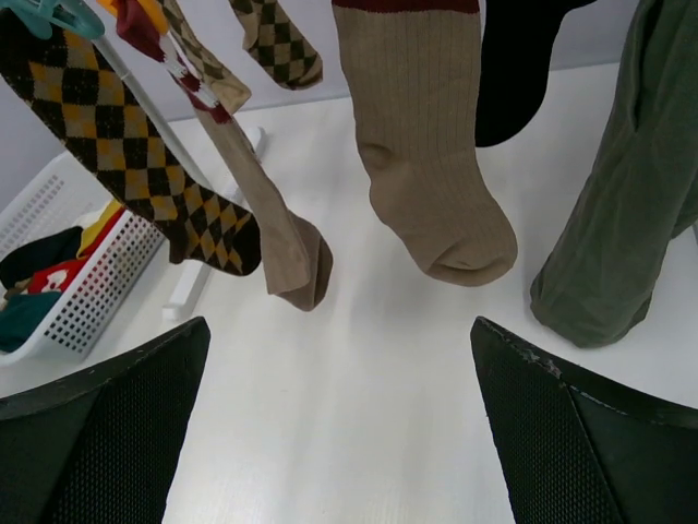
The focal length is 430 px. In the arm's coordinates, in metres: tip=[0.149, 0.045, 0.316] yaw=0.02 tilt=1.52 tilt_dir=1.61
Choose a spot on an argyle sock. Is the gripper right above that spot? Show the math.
Argyle sock: pixel (131, 142)
Where the gripper would land: (435, 483)
Error right in the picture ≈ -0.178 m
Error up in the picture ≈ 0.200 m
Picture right, in the arm's axes = (cos(yaw), sin(yaw)) = (cos(0.02), sin(0.02)) = (1.000, 0.020)
Picture up, in the arm's axes = (-sin(yaw), cos(yaw)) = (-0.020, 1.000)
Move = error right * picture right + error up * picture up = -0.178 * (1.000, 0.020) + 0.200 * (-0.020, 1.000) = (-0.182, 0.196) m
Goal = tip + move = (0.149, 0.045) + (-0.182, 0.196) = (-0.033, 0.241) m
Distance to move = sqrt((-0.182)^2 + 0.196^2) = 0.267 m
Lined up (within 0.02 m)? 0.267 >= 0.02, so no
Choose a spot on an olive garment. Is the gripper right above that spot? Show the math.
Olive garment: pixel (622, 197)
Where the gripper would land: (435, 483)
Error right in the picture ≈ 0.152 m
Error up in the picture ≈ 0.118 m
Picture right, in the arm's axes = (cos(yaw), sin(yaw)) = (cos(0.02), sin(0.02)) = (1.000, 0.020)
Picture up, in the arm's axes = (-sin(yaw), cos(yaw)) = (-0.020, 1.000)
Move = error right * picture right + error up * picture up = 0.152 * (1.000, 0.020) + 0.118 * (-0.020, 1.000) = (0.150, 0.121) m
Goal = tip + move = (0.149, 0.045) + (0.150, 0.121) = (0.299, 0.166) m
Distance to move = sqrt(0.150^2 + 0.121^2) = 0.193 m
Lined up (within 0.02 m)? 0.193 >= 0.02, so no
